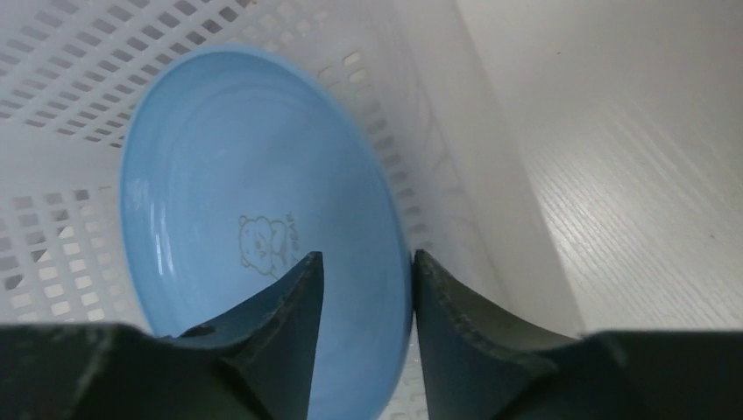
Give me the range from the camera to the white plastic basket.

16.4 centimeters

